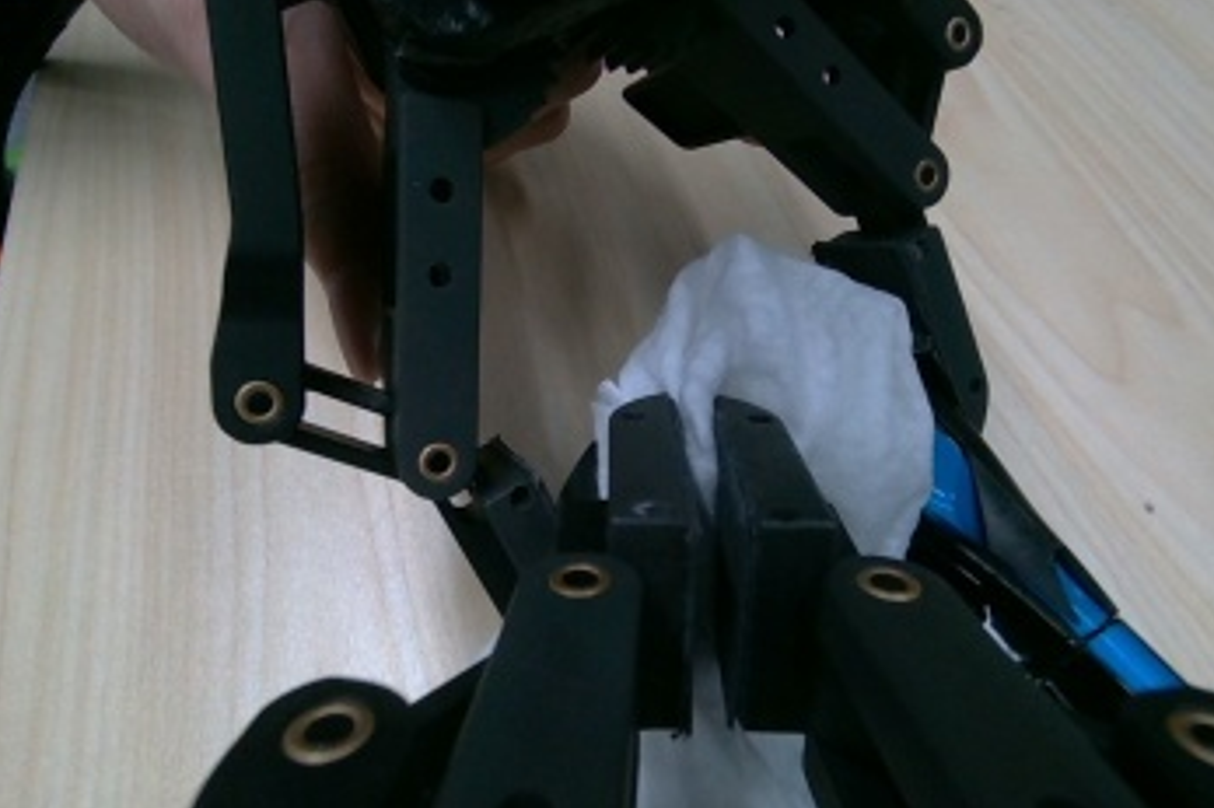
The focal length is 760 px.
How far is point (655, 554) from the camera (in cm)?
7.2
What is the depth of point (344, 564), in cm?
14.3
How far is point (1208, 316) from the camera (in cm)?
16.6
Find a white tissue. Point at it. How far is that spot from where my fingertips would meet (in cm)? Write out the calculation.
Where the fingertips would meet: at (671, 446), depth ≈ 11.2 cm
White tissue: at (774, 337), depth ≈ 9.6 cm
Ahead = object depth − fingertip depth = 9.6 − 11.2 = -1.6 cm
Right of the fingertips ≈ 1.2 cm
Down from the fingertips ≈ -1.5 cm
Distance = √(ahead² + right² + down²) = √((-1.6)² + 1.2² + (-1.5)²) = 2.5 cm
